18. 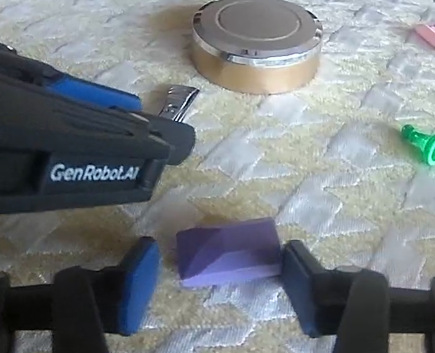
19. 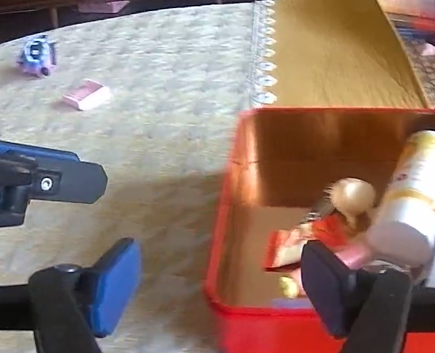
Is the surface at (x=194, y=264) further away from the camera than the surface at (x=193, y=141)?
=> no
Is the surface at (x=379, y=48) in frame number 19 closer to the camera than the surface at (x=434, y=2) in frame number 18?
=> no
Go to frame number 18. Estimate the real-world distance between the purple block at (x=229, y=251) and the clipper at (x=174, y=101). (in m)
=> 0.098
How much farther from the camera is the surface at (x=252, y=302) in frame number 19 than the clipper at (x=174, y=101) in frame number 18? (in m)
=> 0.069
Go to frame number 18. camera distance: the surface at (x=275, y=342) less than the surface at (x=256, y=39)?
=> yes
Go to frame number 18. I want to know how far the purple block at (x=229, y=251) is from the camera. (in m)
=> 0.156
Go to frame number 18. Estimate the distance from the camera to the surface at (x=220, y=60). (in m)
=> 0.233
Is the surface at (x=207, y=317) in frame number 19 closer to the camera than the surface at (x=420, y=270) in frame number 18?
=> no
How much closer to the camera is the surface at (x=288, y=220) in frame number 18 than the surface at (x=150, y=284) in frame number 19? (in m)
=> 0.129
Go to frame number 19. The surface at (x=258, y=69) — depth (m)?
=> 0.524
